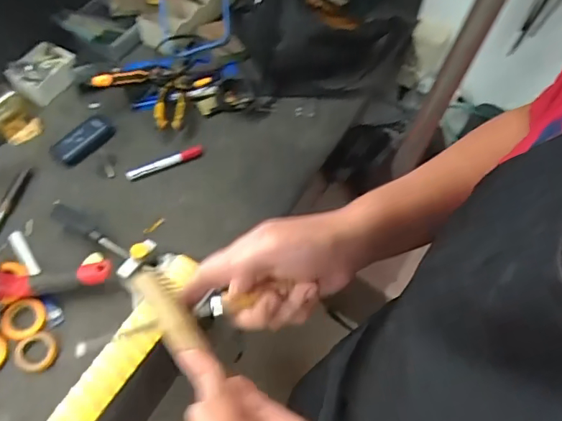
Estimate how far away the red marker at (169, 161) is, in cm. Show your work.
Edge pixels: (126, 178), (203, 149)
Actual size across the line of sight ≈ 14.5 cm
Size in the image = √((203 - 126)² + (178 - 149)²) = 82 px
Focal length ≈ 490 px
Distance = focal length × actual size / size in the image = 490 × 14.5 / 82 = 86.6 cm
